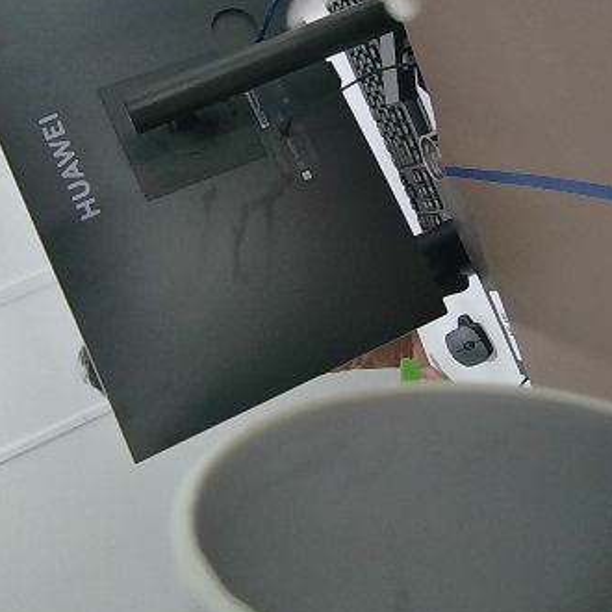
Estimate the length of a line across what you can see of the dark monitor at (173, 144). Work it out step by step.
Physical span ≈ 31.4 cm
Endpoints: (28, 206), (334, 76)
Span in the image = sqrt((334 - 28)^2 + (206 - 76)^2) = 332 px
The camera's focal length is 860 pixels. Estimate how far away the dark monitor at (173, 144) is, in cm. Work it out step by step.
Distance = focal length * physical span / span in the image = 860 * 31.4 / 332 = 81.3 cm
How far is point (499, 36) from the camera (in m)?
0.579
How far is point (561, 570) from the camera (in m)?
0.152
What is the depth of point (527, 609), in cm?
15.5
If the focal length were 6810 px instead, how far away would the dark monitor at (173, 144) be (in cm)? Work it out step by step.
Distance = focal length * physical span / span in the image = 6810 * 31.4 / 332 = 644.1 cm
